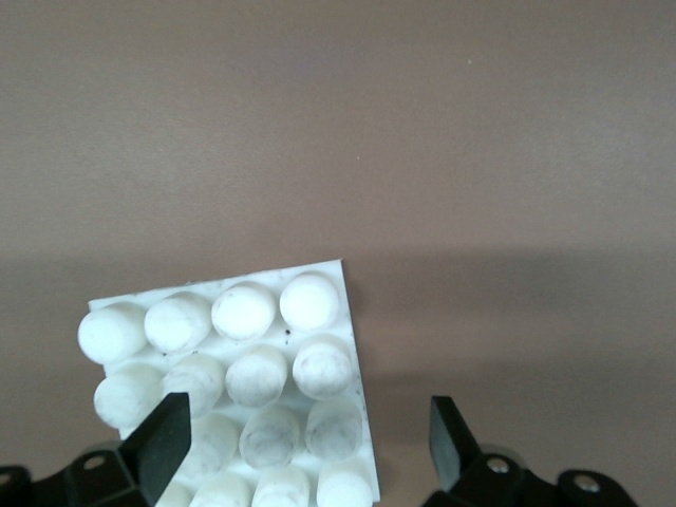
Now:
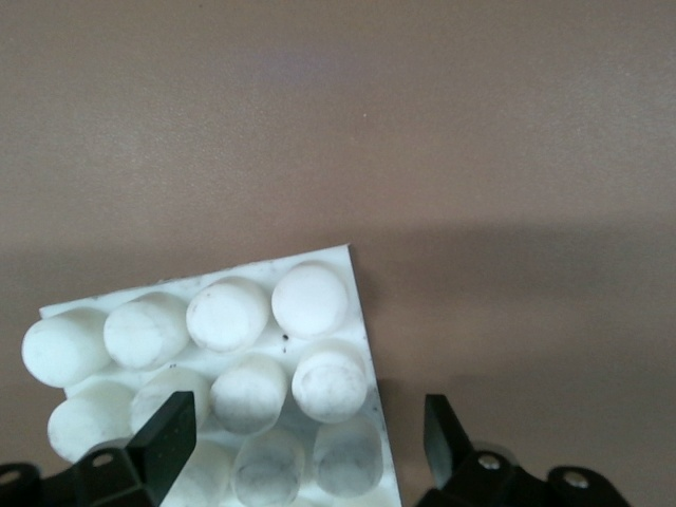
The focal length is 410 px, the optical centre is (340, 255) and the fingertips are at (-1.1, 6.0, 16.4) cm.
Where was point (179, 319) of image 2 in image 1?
[205, 313]
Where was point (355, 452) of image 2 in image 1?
[340, 424]
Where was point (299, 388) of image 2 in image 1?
[298, 370]
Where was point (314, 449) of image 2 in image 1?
[308, 421]
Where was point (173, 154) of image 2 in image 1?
[204, 182]
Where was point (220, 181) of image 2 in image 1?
[241, 204]
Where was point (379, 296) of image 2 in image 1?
[364, 301]
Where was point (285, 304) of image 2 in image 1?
[290, 304]
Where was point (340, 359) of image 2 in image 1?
[331, 349]
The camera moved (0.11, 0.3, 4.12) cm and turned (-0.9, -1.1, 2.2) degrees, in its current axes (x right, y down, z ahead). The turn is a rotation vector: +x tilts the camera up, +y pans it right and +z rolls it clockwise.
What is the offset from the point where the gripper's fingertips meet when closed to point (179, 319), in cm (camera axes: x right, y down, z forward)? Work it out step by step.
Match in image 1: (205, 313)
Lens distortion: small
Without the rotation = (205, 313) rotated by (0.9, 1.1, -2.2) degrees = (216, 311)
Disparity in x = 216 - 179 = 37 px
Pixels from centre = 216 - 340 = -124 px
Depth = (focal length × move right - pixels from centre × move ahead) / disparity = (410 × 0.11 - (-124) × 4.12) / 37 = (45.1 - (-510.88)) / 37 = 555.98 / 37 = 15.0 cm
Right of the camera = (x - centre x) × depth / focal length = (179 - 340) × 15.0 / 410 = -5.9 cm
Down from the camera = (y - centre y) × depth / focal length = (319 - 255) × 15.0 / 410 = 2.3 cm
Offset = (right, down, depth) - fingertips = (-5.9, 2.3, 15.0) - (-1.1, 6.0, 16.4) = (-4.8, -3.7, -1.4) cm
Between the fingers? no
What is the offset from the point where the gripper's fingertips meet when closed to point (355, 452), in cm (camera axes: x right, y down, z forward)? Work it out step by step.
Match in image 1: (340, 424)
Lens distortion: small
Without the rotation = (340, 424) rotated by (0.9, 1.1, -2.2) degrees = (354, 416)
Disparity in y = 416 - 452 = -36 px
Pixels from centre = 416 - 255 = 161 px
Depth = (focal length × move down - pixels from centre × move ahead) / disparity = (410 × 0.3 - 161 × 4.12) / (-36) = (123 - 663.32) / (-36) = -540.32 / (-36) = 15.0 cm
Right of the camera = (x - centre x) × depth / focal length = (355 - 340) × 15.0 / 410 = 0.5 cm
Down from the camera = (y - centre y) × depth / focal length = (452 - 255) × 15.0 / 410 = 7.2 cm
Offset = (right, down, depth) - fingertips = (0.5, 7.2, 15.0) - (-1.1, 6.0, 16.4) = (1.6, 1.2, -1.4) cm
Between the fingers? maybe
